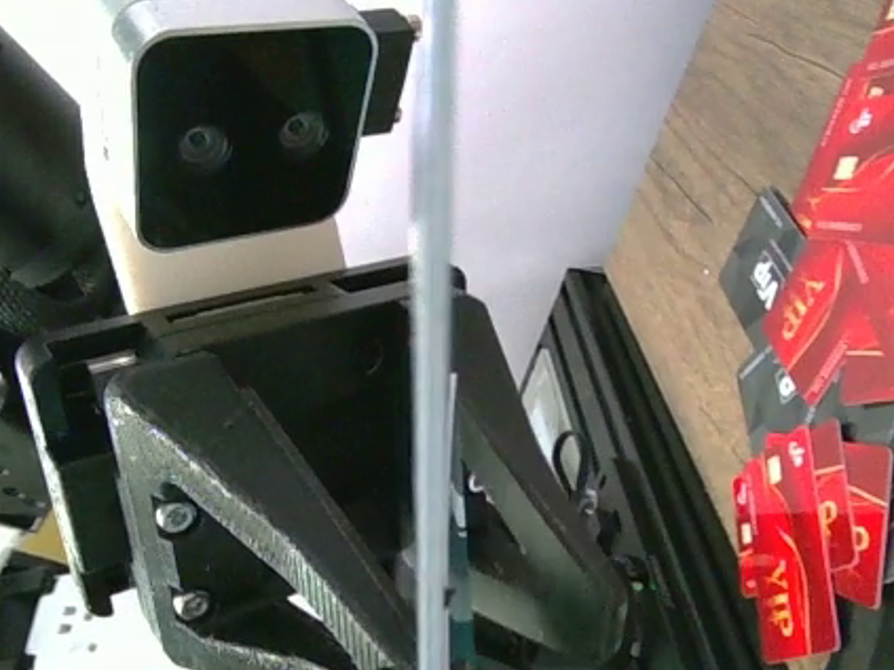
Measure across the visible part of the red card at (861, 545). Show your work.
True size ~ 5.4 cm
Endpoints: (858, 602), (869, 444)
Apparent size = sqrt((869 - 858)**2 + (602 - 444)**2) = 158 px
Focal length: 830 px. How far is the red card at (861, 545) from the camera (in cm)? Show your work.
Depth = focal length * true size / apparent size = 830 * 5.4 / 158 = 28.4 cm
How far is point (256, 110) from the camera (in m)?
0.14
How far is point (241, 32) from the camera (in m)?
0.13
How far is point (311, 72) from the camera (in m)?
0.14
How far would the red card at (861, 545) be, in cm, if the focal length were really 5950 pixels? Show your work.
Depth = focal length * true size / apparent size = 5950 * 5.4 / 158 = 203.4 cm
